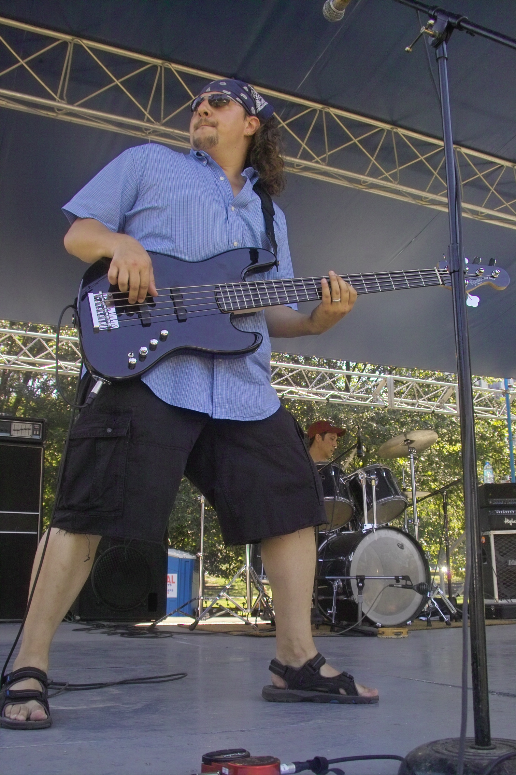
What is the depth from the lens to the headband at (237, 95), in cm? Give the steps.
Edge pixels: (207, 84), (274, 111)
Real span across the line of sight ~ 21.0 cm
Span in the image = sqrt((274 - 207)**2 + (111 - 84)**2) = 72 px
Focal length ~ 730 px
Distance = focal length * real span / span in the image = 730 * 21.0 / 72 = 212.9 cm
